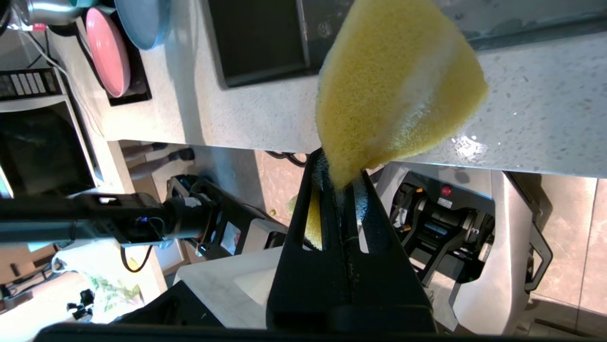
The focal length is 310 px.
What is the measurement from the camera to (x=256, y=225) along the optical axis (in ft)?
1.922

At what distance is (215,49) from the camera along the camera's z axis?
511 mm

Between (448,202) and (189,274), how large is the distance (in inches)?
34.04

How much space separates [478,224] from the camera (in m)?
1.000

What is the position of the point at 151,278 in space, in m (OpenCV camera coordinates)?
(-0.672, 0.462, 1.324)

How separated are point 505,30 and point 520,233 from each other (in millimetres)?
667

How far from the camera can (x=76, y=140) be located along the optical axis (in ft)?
3.985

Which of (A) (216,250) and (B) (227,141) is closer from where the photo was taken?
(B) (227,141)

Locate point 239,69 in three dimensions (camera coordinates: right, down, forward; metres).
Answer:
(-0.118, -0.185, 0.547)

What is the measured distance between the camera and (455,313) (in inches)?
42.05

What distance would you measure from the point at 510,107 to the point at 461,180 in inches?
29.30

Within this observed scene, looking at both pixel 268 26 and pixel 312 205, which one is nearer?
pixel 312 205

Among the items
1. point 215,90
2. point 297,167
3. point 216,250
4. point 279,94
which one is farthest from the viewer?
point 297,167

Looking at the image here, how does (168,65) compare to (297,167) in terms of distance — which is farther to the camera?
(297,167)

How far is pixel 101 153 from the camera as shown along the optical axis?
1.180 metres

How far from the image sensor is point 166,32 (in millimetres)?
574

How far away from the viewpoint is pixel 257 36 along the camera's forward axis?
1.859 ft

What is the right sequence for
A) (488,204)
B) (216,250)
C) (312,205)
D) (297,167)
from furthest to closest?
(297,167) → (488,204) → (216,250) → (312,205)

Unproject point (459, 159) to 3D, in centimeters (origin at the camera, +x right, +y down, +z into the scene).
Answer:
(14.7, -1.2, 28.8)

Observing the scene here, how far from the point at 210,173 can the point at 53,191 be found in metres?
1.328

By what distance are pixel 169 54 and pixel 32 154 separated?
36.32 inches

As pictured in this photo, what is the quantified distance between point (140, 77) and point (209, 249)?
1.403ft

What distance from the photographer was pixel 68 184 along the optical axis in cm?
121.9
